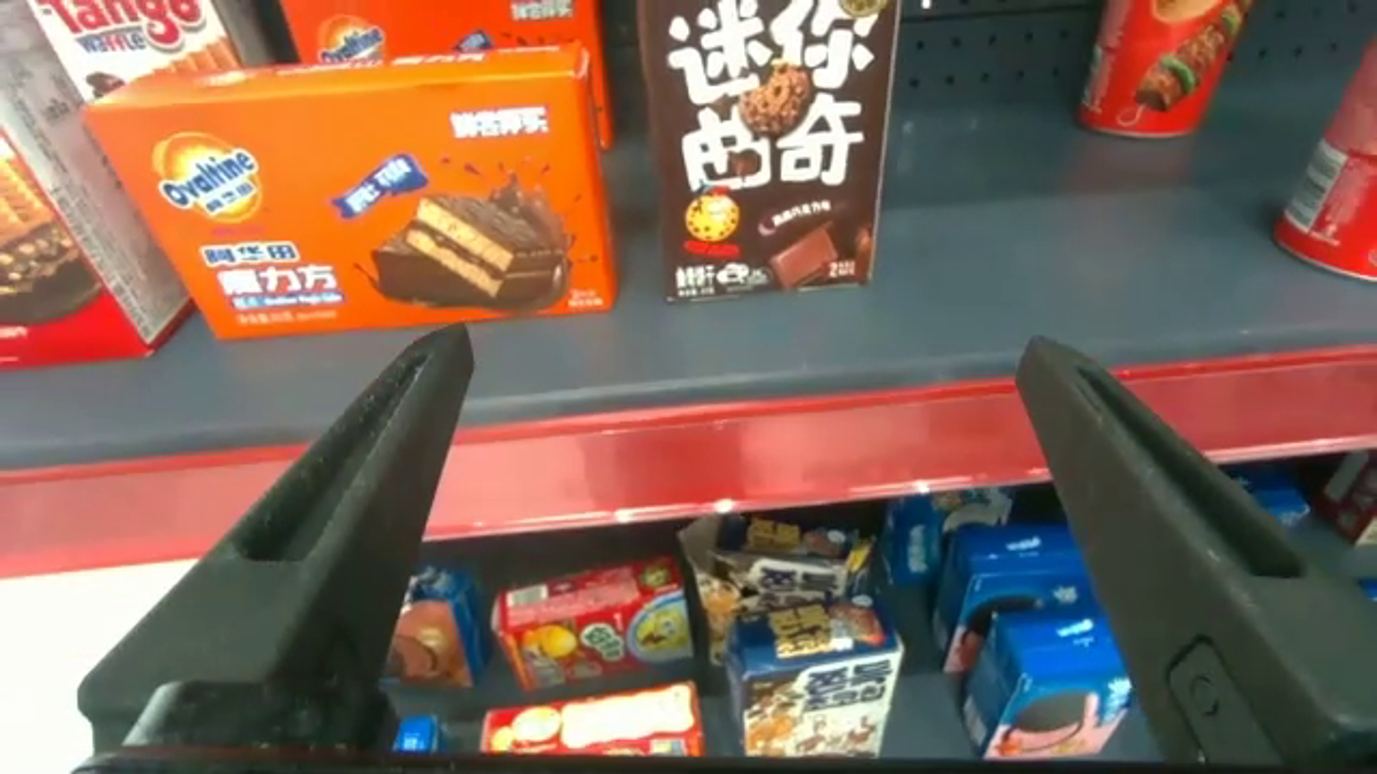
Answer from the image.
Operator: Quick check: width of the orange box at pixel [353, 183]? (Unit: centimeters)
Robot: 10.1 cm
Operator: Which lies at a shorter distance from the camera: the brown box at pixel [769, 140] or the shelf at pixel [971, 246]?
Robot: the brown box
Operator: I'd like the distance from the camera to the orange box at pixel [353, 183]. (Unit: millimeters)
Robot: 267 mm
